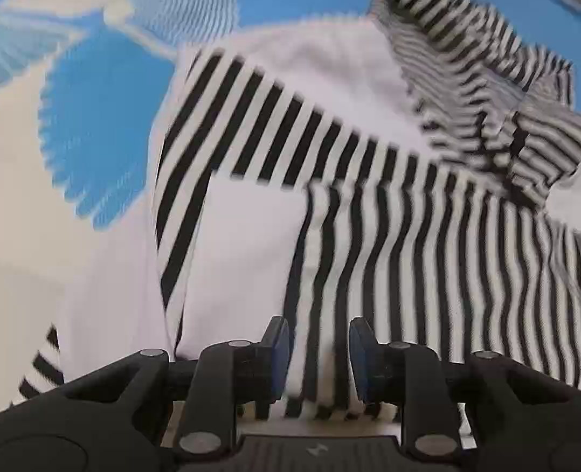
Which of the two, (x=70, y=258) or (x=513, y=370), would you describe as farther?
(x=70, y=258)

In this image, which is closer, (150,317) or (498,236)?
(150,317)

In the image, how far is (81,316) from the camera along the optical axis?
19.1 centimetres

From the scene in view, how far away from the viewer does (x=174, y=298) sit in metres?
0.199

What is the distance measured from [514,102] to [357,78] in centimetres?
17.0

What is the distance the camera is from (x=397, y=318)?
0.714 ft

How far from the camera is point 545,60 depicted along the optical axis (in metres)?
0.360

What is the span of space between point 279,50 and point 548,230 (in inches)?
9.96

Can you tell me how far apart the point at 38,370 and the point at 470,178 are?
0.314 meters

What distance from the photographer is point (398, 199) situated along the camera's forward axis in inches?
9.57

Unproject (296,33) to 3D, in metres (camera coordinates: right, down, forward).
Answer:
(0.003, -0.163, 0.294)

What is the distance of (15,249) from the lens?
0.196 m

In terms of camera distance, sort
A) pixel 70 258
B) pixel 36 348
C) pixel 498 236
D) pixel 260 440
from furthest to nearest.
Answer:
pixel 498 236 > pixel 70 258 > pixel 36 348 > pixel 260 440

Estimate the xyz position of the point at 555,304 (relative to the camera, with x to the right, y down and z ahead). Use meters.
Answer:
(0.192, 0.051, 0.244)

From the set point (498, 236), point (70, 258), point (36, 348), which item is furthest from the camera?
point (498, 236)

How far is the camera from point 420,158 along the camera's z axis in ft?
0.889

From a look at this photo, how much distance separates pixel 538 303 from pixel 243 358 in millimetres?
234

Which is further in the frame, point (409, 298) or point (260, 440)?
point (409, 298)

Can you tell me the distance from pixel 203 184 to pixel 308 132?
78 millimetres

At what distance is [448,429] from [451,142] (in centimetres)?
27.5

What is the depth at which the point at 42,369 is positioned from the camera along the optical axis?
17.3 cm

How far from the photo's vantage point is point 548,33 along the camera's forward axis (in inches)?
19.65

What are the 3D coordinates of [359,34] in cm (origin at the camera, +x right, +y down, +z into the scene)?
(5.3, -16.3, 29.2)
